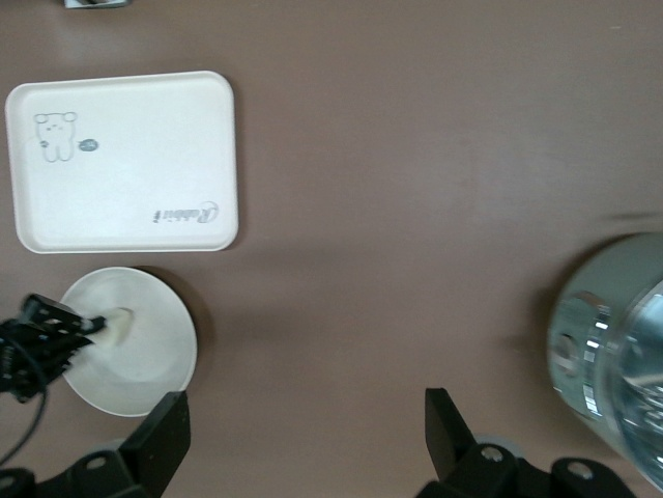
1. From the camera, how far is the surface at <288, 134>? Roughly is fine.
About 0.49 m.
2. Looking at this photo, what's the depth of the point at <622, 363>? Roughly is fine.
About 0.35 m.
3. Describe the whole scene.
A white rectangular tray with a small animal drawing lies on a brownish surface, with a round white item below it that a black mechanical part overlaps. On the right is a pale green rounded appliance or pot with a shiny, clear-looking top. Black gripper parts show along the bottom edge.
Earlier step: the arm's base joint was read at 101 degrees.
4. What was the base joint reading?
The base joint was read at 101 degrees.
5. Could you estimate how far the plate at <150, 354> is from the camera? Roughly is fine.
About 0.53 m.
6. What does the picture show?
It shows a brownish tabletop seen from above with a white tray, a round white item, a pale green rounded container and black robot parts.
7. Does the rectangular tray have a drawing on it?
Yes, there is a simple bear-like drawing in one corner of the tray.
8. Looking at this photo, what's the depth of the point at <117, 327>? Roughly is fine.
About 0.50 m.
